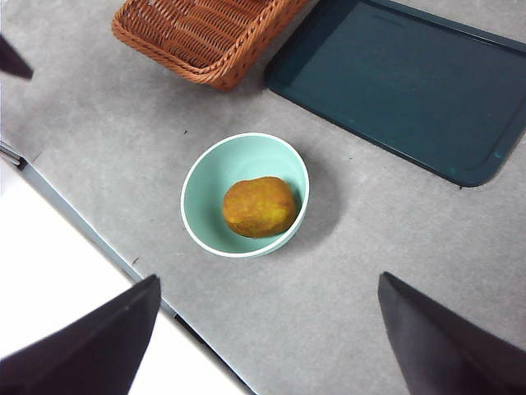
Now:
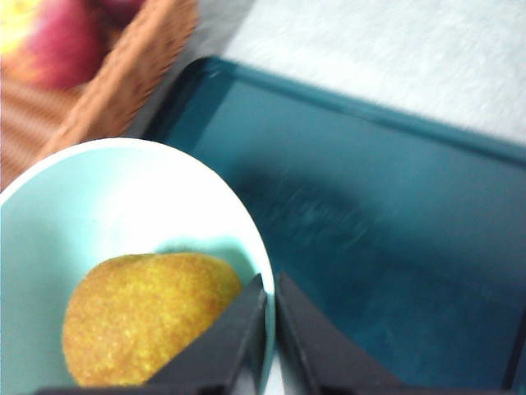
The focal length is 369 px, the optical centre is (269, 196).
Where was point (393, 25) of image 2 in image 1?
out of view
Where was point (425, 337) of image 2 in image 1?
[449, 132]
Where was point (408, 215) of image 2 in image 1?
[453, 76]
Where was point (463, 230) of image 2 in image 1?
[483, 85]
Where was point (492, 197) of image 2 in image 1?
[503, 70]
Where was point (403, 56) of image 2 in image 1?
out of view
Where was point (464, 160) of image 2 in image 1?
[492, 52]
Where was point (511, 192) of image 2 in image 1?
[514, 69]
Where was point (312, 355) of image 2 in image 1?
on the gripper
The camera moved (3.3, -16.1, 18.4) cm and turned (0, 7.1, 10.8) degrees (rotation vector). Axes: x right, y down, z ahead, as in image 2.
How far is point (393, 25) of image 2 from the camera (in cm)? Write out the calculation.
Match in image 1: out of view, so can't triangulate
Estimated depth ≈ 25.9 cm
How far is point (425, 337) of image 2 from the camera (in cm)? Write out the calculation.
Match in image 1: (449, 132)
Lens distortion: small
Corrected for the turn = (449, 132) rotated by (0, -7.1, -10.8) degrees = (381, 108)
Shift in y = 108 - 337 = -229 px
Pixels from centre = 108 - 196 = -88 px
Depth = (focal length · move down - pixels from centre · move ahead) / shift = (369 · (-16.1) - (-88) · 18.4) / (-229) = (-5940.9 - (-1619.2)) / (-229) = -4321.7 / (-229) = 18.9 cm
